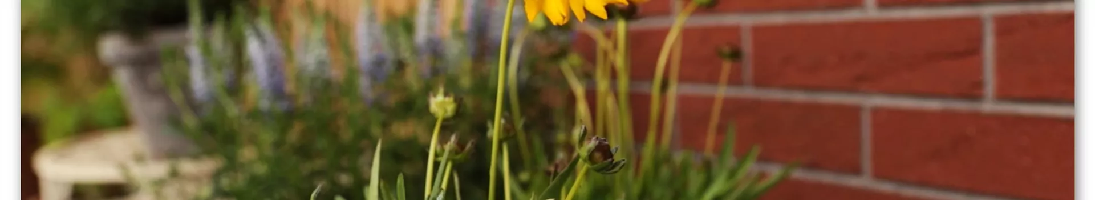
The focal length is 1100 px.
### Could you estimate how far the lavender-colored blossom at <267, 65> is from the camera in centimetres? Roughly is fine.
Depth: 104 cm.

